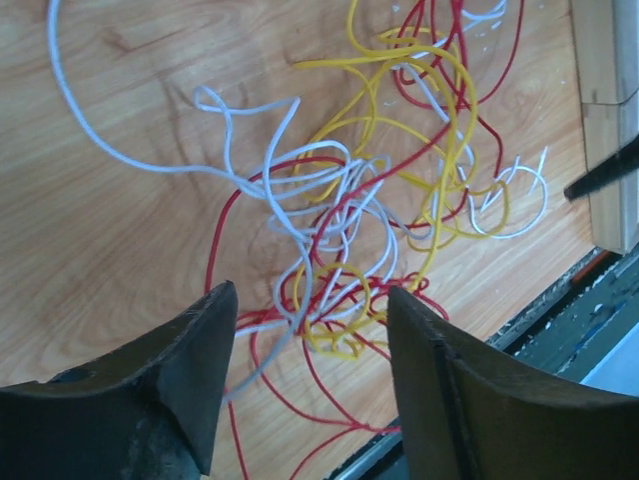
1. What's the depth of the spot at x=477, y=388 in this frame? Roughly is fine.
around 7 centimetres
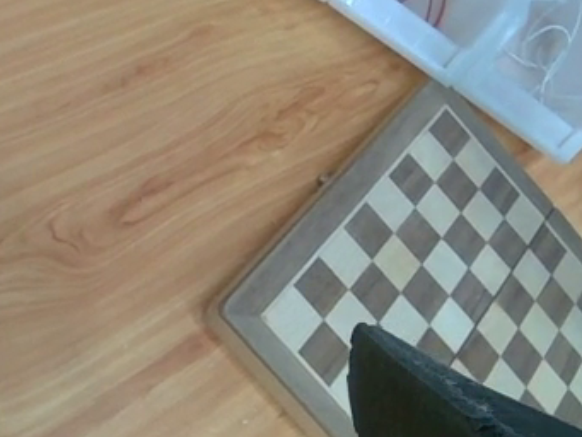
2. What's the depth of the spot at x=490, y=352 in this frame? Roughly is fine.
around 55 centimetres
